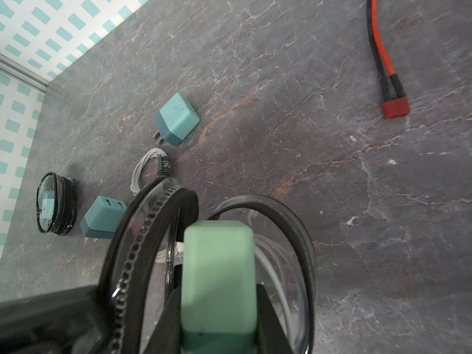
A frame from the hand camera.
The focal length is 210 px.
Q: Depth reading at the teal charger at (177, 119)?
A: 243 mm
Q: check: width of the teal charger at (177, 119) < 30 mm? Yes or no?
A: no
